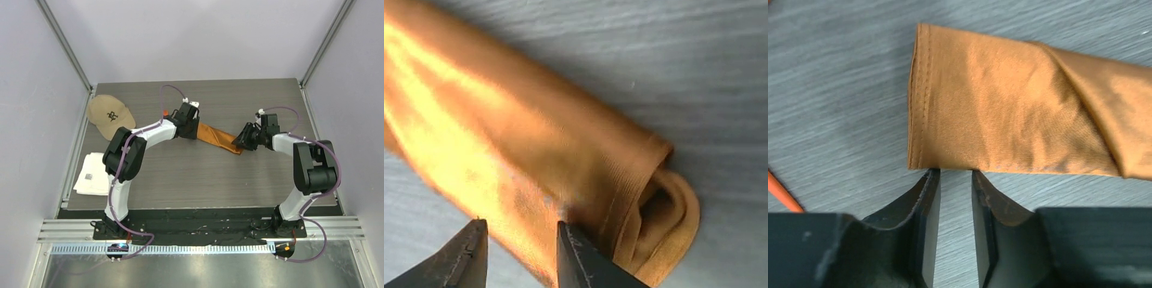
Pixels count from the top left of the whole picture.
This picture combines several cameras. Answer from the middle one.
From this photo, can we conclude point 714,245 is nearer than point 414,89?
Yes

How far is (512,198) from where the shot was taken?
158 mm

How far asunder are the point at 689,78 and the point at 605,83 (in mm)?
27

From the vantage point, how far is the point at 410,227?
0.242 m

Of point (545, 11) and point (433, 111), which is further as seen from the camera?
point (433, 111)

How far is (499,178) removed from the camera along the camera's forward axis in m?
0.159

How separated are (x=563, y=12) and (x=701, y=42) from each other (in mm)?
46

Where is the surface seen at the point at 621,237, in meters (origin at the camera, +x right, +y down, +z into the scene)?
(0.014, 0.029, 0.132)

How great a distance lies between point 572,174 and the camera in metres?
0.138

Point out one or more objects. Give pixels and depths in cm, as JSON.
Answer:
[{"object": "napkin", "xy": [472, 127], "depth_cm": 15.8}]

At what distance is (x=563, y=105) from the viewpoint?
0.139 m

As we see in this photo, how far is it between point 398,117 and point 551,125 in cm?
7.9

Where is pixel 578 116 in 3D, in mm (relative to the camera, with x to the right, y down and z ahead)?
(1, -9, 136)

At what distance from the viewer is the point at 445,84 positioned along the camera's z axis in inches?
6.26

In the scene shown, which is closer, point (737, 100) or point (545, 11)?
point (737, 100)

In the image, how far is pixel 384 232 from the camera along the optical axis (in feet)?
0.868

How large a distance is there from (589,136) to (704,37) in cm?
4.2

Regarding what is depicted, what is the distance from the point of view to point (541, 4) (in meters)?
0.146
